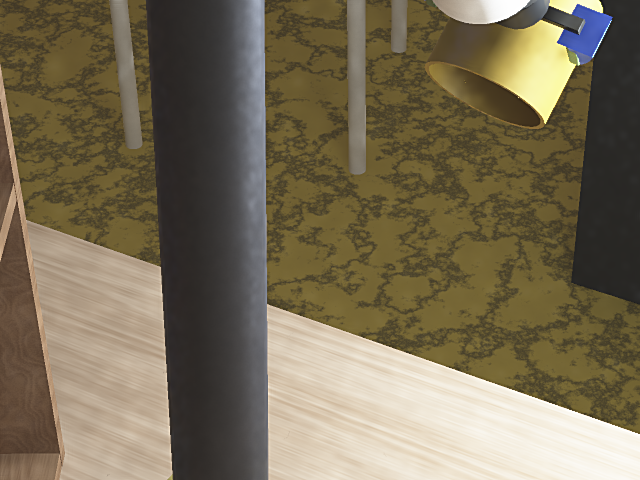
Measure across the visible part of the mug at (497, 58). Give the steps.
True size ≈ 8.4 cm
Edge pixels: (443, 31), (561, 90)
Size in pixels = √((561 - 443)² + (90 - 31)²) = 132 px
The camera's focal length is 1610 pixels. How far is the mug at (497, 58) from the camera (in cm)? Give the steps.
Depth = focal length × true size / size in pixels = 1610 × 8.4 / 132 = 102.5 cm
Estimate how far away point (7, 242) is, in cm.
109.4
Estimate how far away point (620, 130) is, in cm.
218.9
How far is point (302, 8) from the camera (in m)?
3.037
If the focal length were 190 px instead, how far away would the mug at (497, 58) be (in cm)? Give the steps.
Depth = focal length × true size / size in pixels = 190 × 8.4 / 132 = 12.1 cm
